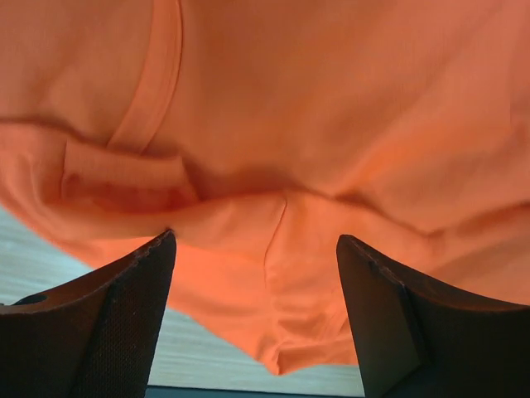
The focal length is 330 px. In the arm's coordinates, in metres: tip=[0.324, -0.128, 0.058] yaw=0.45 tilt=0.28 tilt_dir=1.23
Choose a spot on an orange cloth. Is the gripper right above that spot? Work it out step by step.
Orange cloth: at (287, 126)
Going straight down, the gripper lands at: (242, 184)
Error right in the picture: about 0.024 m
Error up in the picture: about 0.034 m
Picture right, in the arm's axes = (cos(yaw), sin(yaw)) = (cos(0.45), sin(0.45)) = (0.900, 0.435)
Picture up, in the arm's axes = (-sin(yaw), cos(yaw)) = (-0.435, 0.900)
Move = error right * picture right + error up * picture up = 0.024 * (0.900, 0.435) + 0.034 * (-0.435, 0.900) = (0.007, 0.041) m
Goal = tip + move = (0.324, -0.128) + (0.007, 0.041) = (0.331, -0.087) m
Distance to move = sqrt(0.007^2 + 0.041^2) = 0.042 m
Lined up (within 0.02 m)? 0.042 >= 0.02, so no
